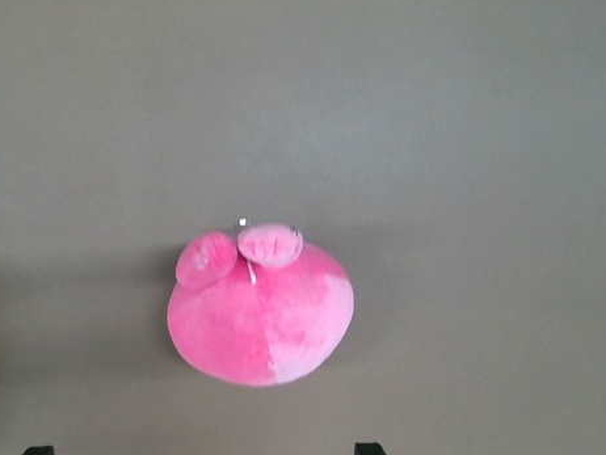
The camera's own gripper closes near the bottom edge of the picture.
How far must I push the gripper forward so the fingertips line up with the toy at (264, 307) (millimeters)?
Roughly 288mm
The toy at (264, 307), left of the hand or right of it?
Right
